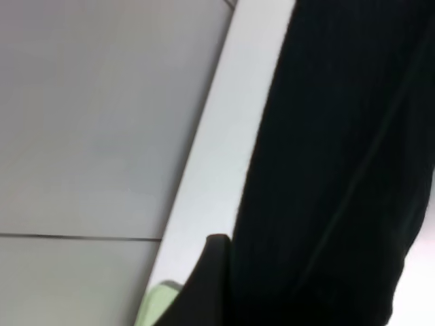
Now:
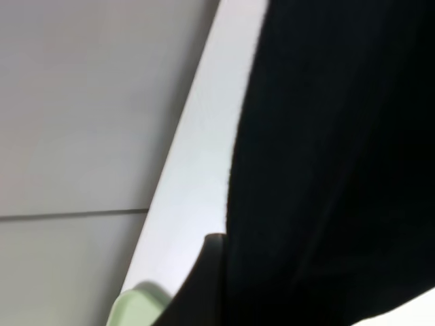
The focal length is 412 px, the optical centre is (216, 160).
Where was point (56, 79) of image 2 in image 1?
[136, 162]
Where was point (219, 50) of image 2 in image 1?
[217, 146]
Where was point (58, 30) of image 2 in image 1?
[141, 139]
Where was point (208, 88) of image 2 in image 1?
[211, 166]
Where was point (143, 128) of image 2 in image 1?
[172, 190]
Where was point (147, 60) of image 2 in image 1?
[178, 152]
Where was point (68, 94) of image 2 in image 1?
[140, 170]
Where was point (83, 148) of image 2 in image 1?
[143, 200]
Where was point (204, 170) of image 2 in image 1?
[211, 210]
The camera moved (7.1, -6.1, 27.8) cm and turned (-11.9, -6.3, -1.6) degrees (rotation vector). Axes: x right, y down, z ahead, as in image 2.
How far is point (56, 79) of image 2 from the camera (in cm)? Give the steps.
In image 1: (136, 162)
Lens distortion: small
Corrected for the turn = (136, 162) rotated by (11.9, 6.3, 1.6) degrees = (182, 74)
Parallax in x = 182 - 56 = 126 px
Pixels from centre = 182 - 216 = -34 px
Depth = (focal length × move right - pixels from centre × move ahead) / parallax = (412 × 7.1 - (-34) × 27.8) / 126 = (2925.2 - (-945.2)) / 126 = 3870.4 / 126 = 30.7 cm
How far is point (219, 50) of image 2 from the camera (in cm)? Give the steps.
In image 1: (217, 146)
Lens distortion: small
Corrected for the turn = (217, 146) rotated by (11.9, 6.3, 1.6) degrees = (265, 59)
Parallax in x = 265 - 219 = 46 px
Pixels from centre = 265 - 216 = 49 px
Depth = (focal length × move right - pixels from centre × move ahead) / parallax = (412 × 7.1 - 49 × 27.8) / 46 = (2925.2 - 1362.2) / 46 = 1563 / 46 = 34.0 cm
